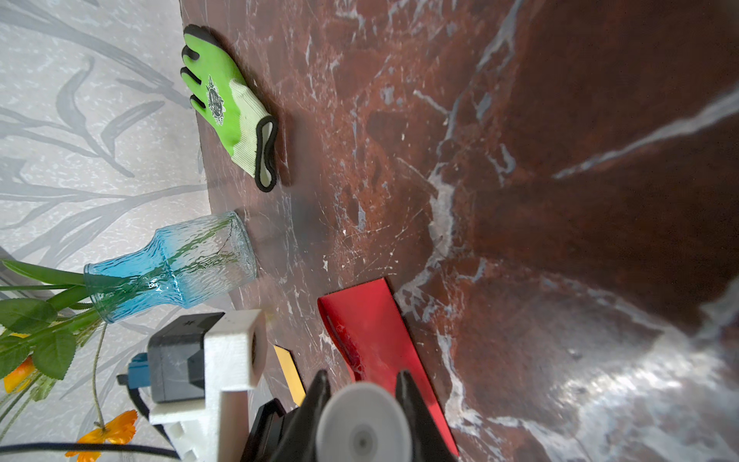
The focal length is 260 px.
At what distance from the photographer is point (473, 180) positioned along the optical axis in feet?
0.343

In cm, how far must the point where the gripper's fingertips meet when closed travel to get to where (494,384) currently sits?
7.2

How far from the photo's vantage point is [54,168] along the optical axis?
0.444 metres

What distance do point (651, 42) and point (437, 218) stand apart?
78 millimetres

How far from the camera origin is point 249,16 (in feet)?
0.685

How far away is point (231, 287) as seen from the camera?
42.6 centimetres

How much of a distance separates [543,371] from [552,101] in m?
0.094

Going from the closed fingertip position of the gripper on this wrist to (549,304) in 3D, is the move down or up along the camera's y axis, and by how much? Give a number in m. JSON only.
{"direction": "up", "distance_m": 0.026}

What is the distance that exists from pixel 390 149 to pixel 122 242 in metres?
0.770

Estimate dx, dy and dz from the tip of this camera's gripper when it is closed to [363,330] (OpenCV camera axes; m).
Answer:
(0.001, 0.021, 0.109)

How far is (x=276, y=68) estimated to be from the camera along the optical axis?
199 millimetres

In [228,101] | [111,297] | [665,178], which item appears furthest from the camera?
[111,297]

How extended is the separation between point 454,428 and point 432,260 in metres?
0.102

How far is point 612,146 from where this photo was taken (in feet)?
0.233

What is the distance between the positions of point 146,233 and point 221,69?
58.0cm

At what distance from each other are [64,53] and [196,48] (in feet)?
0.786

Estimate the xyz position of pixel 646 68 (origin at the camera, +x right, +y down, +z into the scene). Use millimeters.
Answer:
(69, -37, 63)

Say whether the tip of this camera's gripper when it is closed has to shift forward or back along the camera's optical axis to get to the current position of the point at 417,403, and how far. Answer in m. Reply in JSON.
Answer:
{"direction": "back", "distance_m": 0.020}

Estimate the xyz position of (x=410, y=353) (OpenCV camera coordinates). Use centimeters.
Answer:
(3.2, 7.2, 16.7)

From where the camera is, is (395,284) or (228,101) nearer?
(395,284)

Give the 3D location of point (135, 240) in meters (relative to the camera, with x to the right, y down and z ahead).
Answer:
(-0.557, 0.017, 0.642)

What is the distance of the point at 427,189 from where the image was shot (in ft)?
0.404

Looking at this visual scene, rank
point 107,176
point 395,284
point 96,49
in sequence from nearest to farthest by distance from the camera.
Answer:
point 395,284 → point 96,49 → point 107,176

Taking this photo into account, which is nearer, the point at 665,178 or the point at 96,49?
the point at 665,178

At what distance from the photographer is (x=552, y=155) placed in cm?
8.2

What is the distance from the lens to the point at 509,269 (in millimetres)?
103
